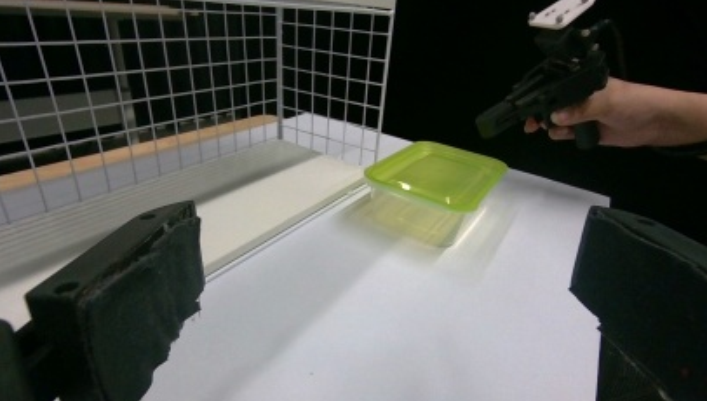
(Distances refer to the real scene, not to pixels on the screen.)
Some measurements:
The distance separating the spot at column 643, row 95 and the spot at column 54, row 203 is roughly 0.574 metres.
Comparing the spot at column 289, row 138 and the spot at column 68, row 211, the more distant object is the spot at column 289, row 138.
Of the spot at column 380, row 187 and the spot at column 242, row 370, the one nearer the lens is the spot at column 242, row 370.
From the viewpoint of this photo, the spot at column 643, row 95 is 0.392 metres away.
The depth of the spot at column 601, row 61 is 0.370 metres.
From the viewpoint of this photo, the spot at column 54, row 203 is 0.322 metres away.
A straight line from the spot at column 601, row 61 to the spot at column 242, row 370 would be 0.415 metres long.
